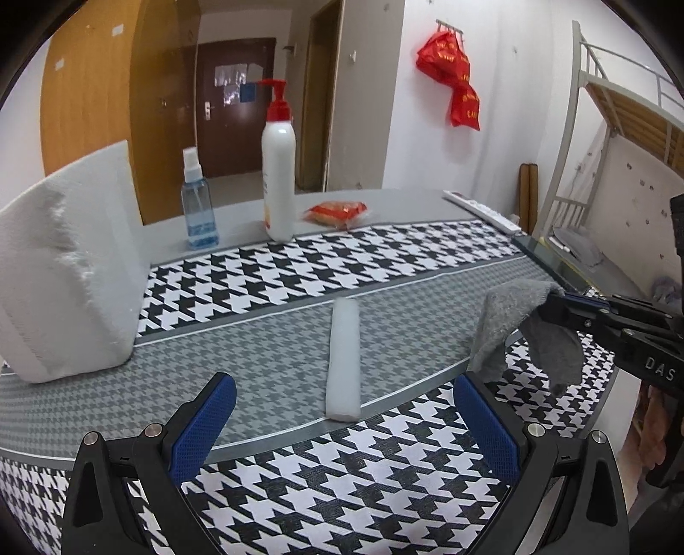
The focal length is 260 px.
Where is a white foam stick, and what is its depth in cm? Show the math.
Pixel: (344, 354)
Edges: (329, 359), (360, 359)
Apparent span = 360 - 329 = 31 px
Physical span: about 2.2 cm
Depth = focal length * physical span / apparent span = 260 * 2.2 / 31 = 18.5 cm
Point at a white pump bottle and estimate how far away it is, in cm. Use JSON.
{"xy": [279, 171], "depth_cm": 25.8}
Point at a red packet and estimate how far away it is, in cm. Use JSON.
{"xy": [338, 211], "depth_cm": 34.9}
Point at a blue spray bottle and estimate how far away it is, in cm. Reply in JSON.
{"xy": [199, 205], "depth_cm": 26.7}
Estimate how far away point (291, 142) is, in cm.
24.7
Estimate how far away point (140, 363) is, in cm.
16.4
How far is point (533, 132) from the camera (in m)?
1.416
